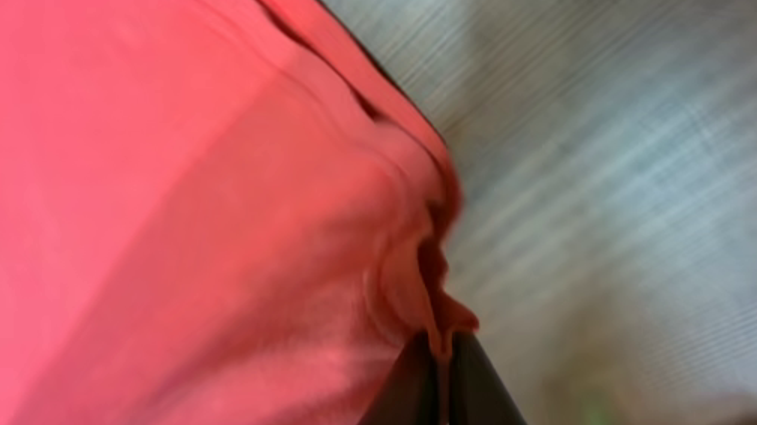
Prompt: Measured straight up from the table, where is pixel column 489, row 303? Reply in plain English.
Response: It's 0.0cm up.

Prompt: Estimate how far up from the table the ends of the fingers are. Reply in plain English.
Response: The tips are 9.4cm up.

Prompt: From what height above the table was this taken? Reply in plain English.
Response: It's 15.6cm up.

